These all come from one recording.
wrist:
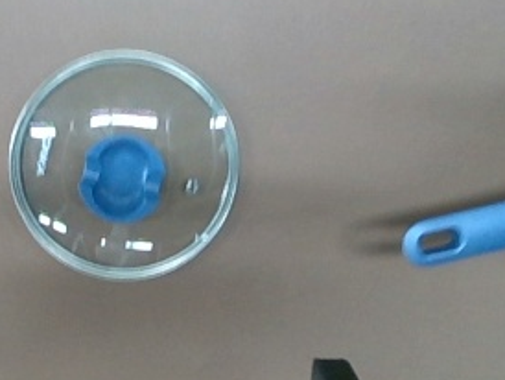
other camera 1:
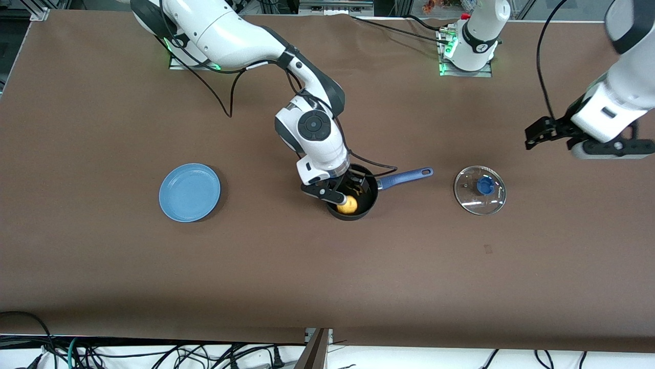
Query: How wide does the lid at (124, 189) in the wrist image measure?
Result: 6.9in
